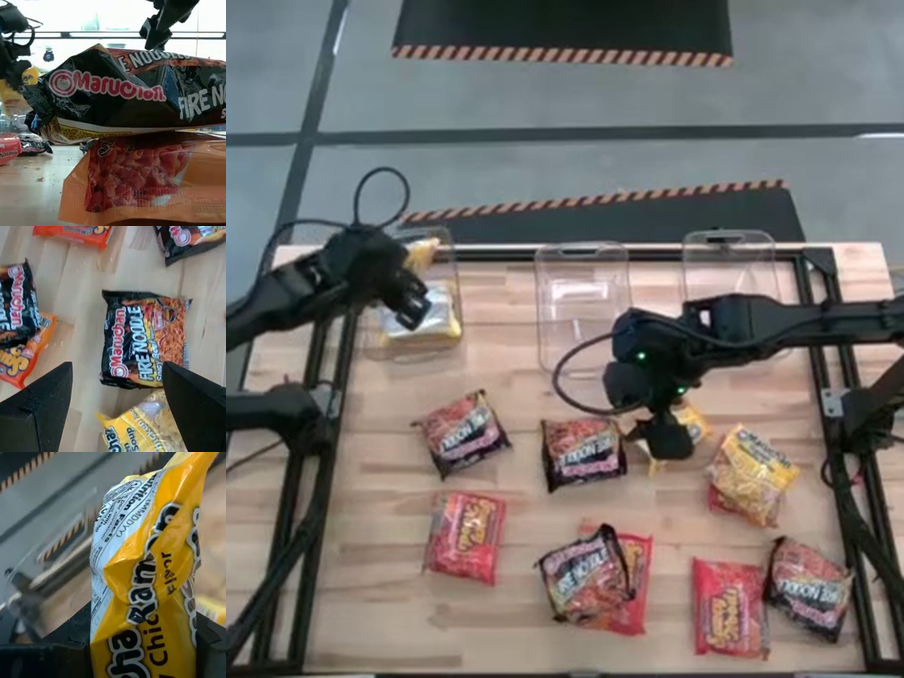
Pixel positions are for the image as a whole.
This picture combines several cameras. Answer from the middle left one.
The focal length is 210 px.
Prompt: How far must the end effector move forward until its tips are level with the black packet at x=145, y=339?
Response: Moving straight along its axis, the tool tip reaches the level of the black packet at x=145, y=339 after 0.157 m.

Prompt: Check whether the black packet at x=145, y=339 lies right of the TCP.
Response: Yes

